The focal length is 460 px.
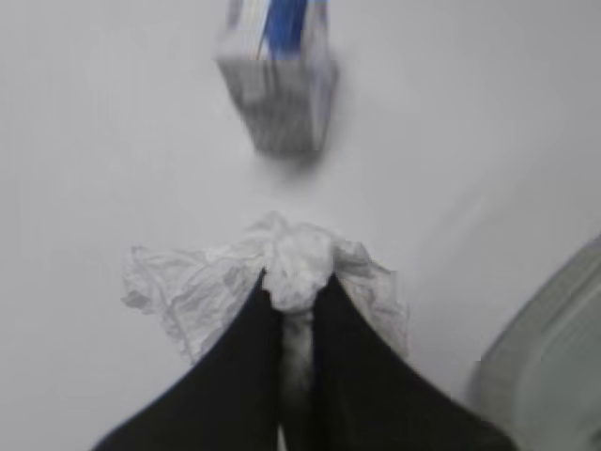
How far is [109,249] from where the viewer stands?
0.284m

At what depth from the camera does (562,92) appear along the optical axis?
27.1 centimetres

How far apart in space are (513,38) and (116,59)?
252mm

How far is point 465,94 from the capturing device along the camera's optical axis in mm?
277

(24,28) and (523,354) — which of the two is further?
(24,28)

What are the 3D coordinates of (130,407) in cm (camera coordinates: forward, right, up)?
(26.5, -9.8, -11.4)

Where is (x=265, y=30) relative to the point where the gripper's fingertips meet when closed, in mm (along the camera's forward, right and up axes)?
(74, -15, 101)

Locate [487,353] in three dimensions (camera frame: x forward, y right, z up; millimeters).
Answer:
(250, 100, -78)

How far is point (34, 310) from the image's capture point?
0.282 m

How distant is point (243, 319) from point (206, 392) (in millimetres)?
23

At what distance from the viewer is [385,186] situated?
0.274 metres

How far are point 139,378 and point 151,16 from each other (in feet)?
0.758

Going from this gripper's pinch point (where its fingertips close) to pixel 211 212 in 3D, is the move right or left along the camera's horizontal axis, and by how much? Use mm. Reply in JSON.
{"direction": "left", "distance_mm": 54}

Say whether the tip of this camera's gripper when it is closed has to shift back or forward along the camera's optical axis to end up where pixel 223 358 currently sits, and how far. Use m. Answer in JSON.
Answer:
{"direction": "back", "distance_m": 0.043}

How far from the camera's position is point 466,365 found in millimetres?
251

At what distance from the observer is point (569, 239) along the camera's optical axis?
256mm

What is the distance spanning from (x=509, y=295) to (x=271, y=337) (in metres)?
0.207

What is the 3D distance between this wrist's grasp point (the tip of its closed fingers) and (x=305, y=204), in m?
0.158

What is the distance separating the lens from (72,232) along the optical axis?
289 mm

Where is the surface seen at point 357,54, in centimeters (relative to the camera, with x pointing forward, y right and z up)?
(28.9, 3.4, 9.6)

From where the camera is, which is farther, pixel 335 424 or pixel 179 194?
pixel 179 194

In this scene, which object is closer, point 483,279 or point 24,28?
point 483,279

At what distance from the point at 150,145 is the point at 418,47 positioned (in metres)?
0.178

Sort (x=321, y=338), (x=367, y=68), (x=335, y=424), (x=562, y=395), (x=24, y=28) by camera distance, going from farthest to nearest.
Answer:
(x=24, y=28)
(x=367, y=68)
(x=562, y=395)
(x=321, y=338)
(x=335, y=424)

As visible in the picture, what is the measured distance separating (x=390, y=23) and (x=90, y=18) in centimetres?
20.2

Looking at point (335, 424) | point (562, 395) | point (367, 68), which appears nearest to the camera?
point (335, 424)

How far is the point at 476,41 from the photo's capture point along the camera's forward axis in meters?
0.281
